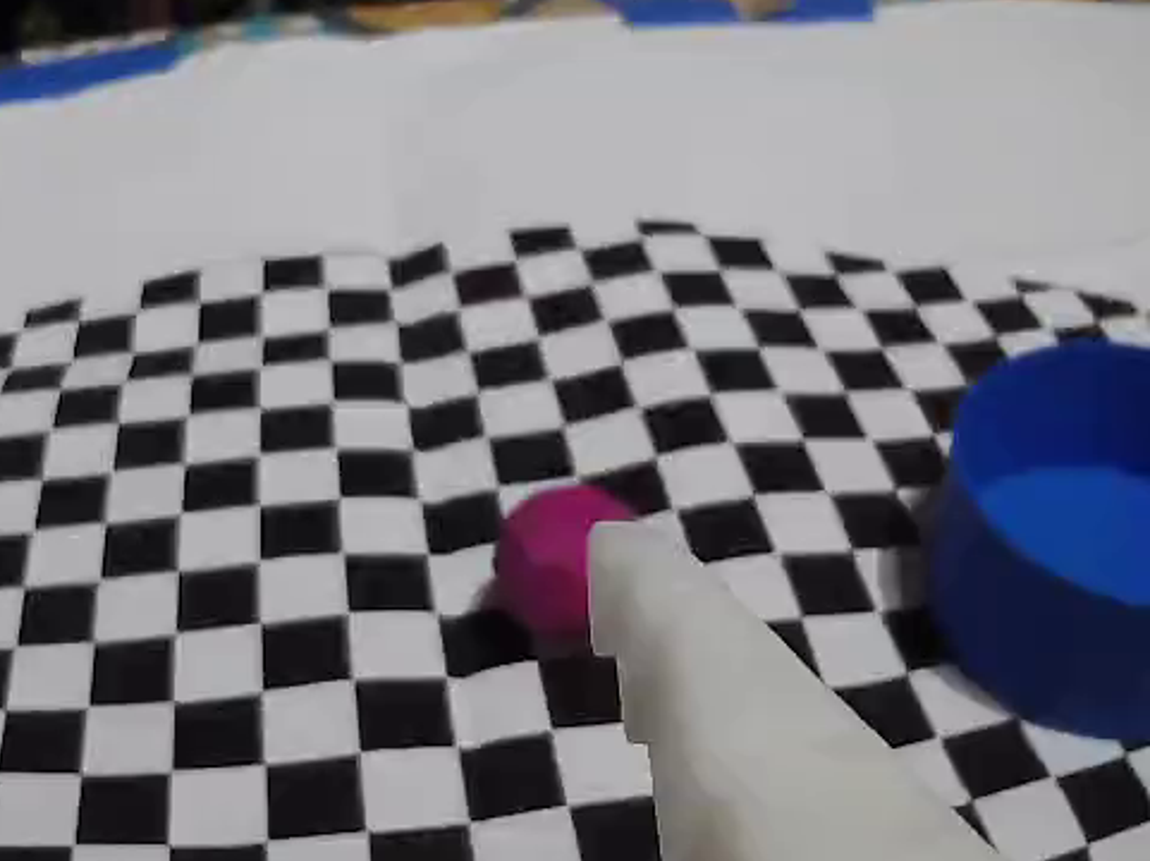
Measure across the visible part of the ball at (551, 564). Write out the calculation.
Real size ~ 3.3 cm
Opposite edges: (527, 629), (583, 484)
Size in the image = sqrt((583 - 527)**2 + (629 - 484)**2) = 155 px
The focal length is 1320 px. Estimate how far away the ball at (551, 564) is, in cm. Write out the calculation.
Depth = focal length * real size / size in the image = 1320 * 3.3 / 155 = 28.1 cm
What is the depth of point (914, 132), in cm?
49.0
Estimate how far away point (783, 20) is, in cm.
58.9
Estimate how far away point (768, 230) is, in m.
0.426
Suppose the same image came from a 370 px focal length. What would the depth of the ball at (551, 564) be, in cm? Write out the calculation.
Depth = focal length * real size / size in the image = 370 * 3.3 / 155 = 7.9 cm
